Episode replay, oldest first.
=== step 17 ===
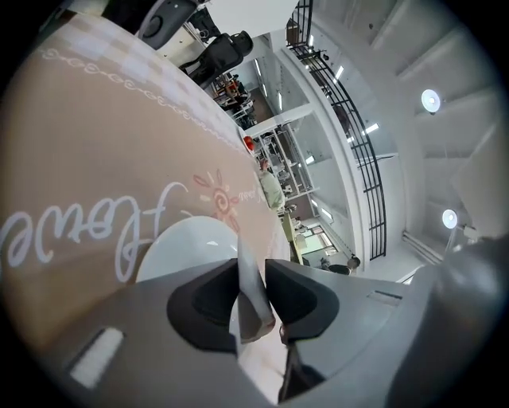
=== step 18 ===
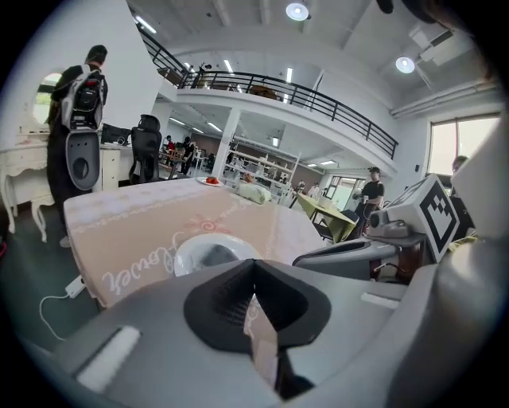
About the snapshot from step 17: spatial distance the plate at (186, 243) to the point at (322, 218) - 4887 millimeters.
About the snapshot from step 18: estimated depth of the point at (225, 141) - 3027 millimeters.
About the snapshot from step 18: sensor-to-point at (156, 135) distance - 877 millimeters.
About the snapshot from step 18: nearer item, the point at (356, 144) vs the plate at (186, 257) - The plate at (186, 257).
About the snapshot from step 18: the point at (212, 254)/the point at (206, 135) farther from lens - The point at (206, 135).
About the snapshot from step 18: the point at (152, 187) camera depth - 350 millimeters.
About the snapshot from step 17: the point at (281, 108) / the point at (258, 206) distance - 5192 millimeters.
